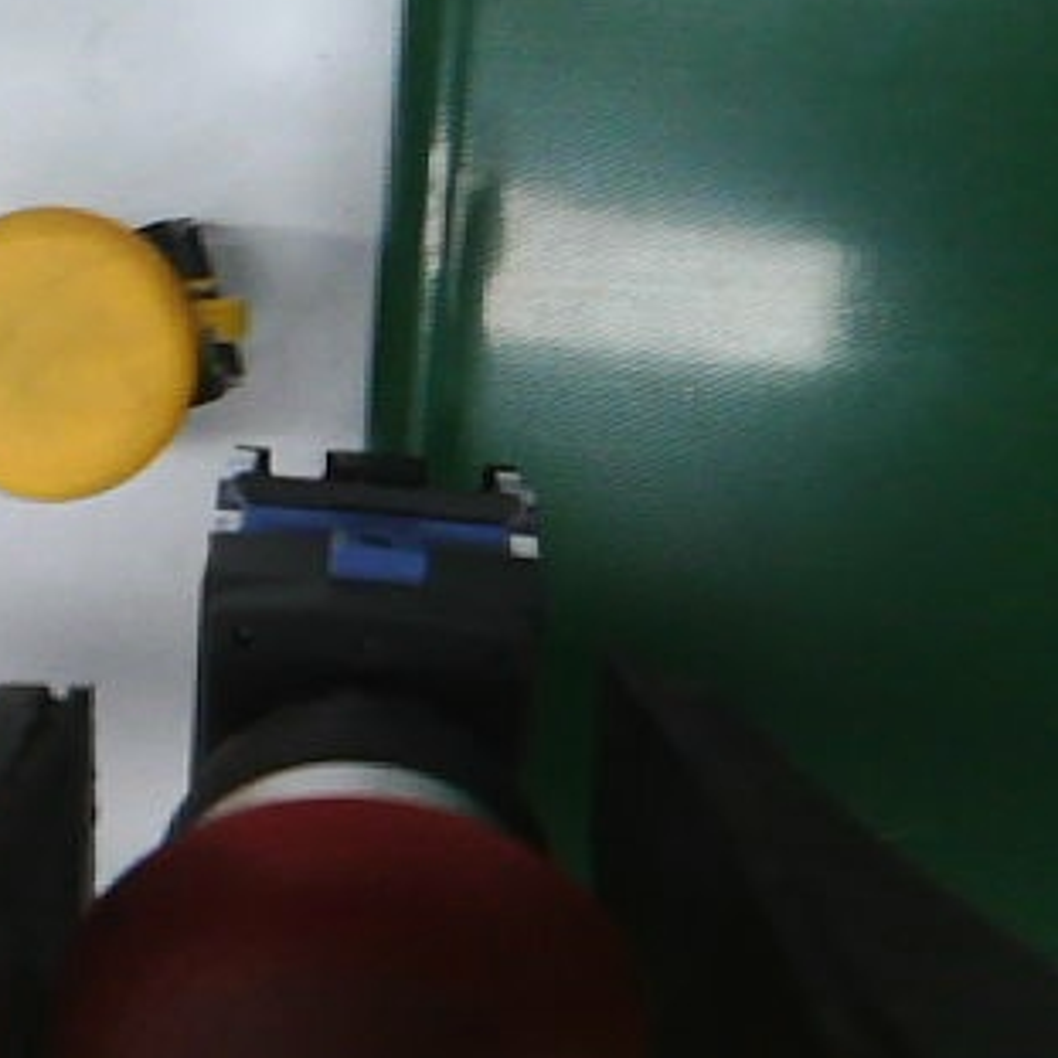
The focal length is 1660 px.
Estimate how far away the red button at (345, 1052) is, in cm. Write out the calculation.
Real span ≈ 3.7 cm
Opposite edges: (52, 1052), (644, 1052)
Apparent span = 644 - 52 = 592 px
Distance = focal length × real span / apparent span = 1660 × 3.7 / 592 = 10.4 cm
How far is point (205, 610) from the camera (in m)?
0.144
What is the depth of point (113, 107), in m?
0.288
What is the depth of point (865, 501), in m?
0.221
